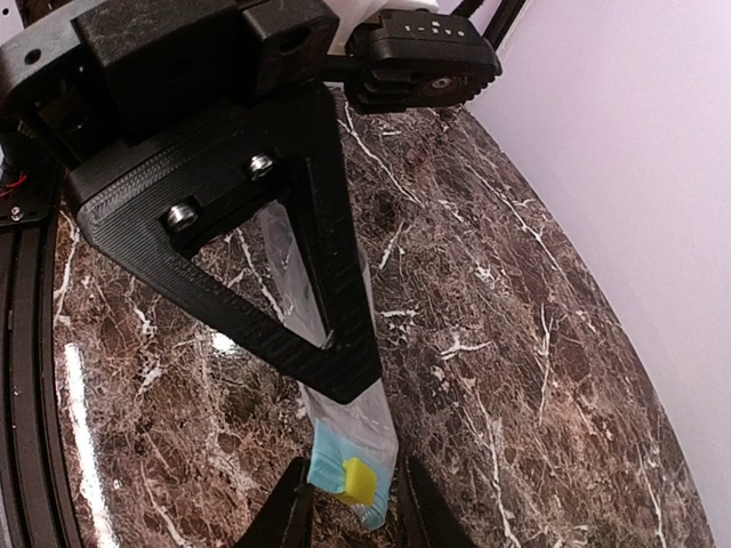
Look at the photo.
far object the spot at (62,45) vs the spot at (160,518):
spot at (160,518)
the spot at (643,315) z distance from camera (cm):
50.1
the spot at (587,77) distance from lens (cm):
52.4
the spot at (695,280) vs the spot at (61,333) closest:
spot at (61,333)
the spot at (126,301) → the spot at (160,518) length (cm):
17.7
